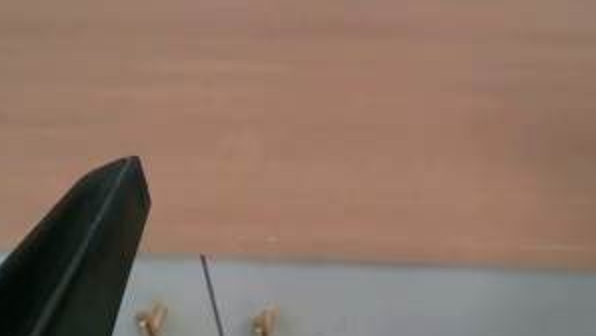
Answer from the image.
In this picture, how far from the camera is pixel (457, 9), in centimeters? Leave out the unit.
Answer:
61.6
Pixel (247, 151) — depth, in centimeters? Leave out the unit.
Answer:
46.1
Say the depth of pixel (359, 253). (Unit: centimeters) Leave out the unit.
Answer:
39.0
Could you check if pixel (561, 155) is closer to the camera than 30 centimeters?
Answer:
No.
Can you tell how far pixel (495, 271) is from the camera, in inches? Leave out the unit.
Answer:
15.9
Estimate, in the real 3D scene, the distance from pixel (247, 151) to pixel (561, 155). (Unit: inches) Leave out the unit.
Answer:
8.6
